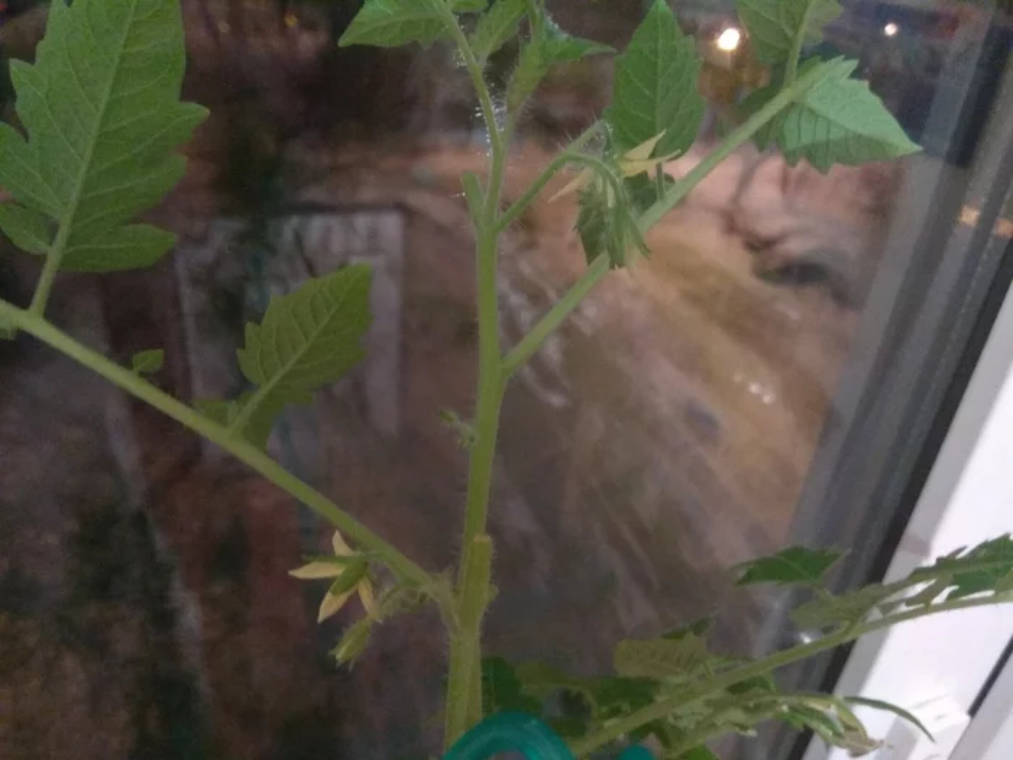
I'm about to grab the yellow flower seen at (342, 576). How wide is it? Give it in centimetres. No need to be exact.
2 centimetres
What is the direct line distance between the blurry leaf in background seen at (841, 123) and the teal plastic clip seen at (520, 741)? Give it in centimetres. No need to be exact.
16 centimetres
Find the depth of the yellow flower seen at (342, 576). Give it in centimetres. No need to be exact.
32 centimetres
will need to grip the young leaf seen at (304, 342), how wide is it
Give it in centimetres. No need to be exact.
2 centimetres
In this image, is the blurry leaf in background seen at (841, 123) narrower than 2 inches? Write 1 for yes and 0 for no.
1
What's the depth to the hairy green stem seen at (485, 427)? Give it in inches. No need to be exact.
13 inches
